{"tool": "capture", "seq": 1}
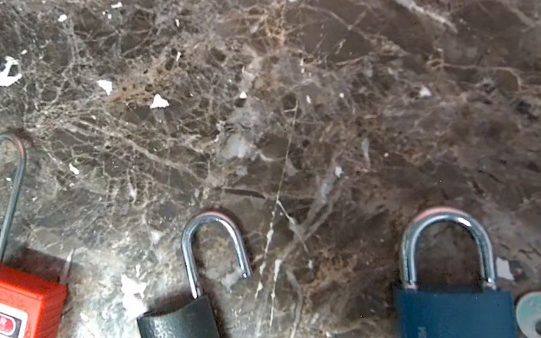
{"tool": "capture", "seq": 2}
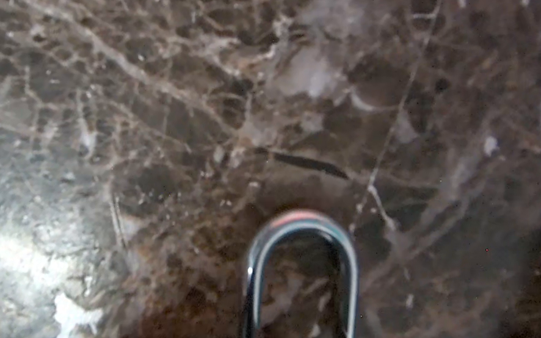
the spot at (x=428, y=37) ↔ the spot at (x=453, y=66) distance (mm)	8
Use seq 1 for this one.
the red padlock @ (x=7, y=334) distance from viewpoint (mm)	158
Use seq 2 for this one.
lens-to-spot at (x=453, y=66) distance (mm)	98
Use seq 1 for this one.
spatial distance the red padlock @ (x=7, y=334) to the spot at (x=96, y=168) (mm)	74
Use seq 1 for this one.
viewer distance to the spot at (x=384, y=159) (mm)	178
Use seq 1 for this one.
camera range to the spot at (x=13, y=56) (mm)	184
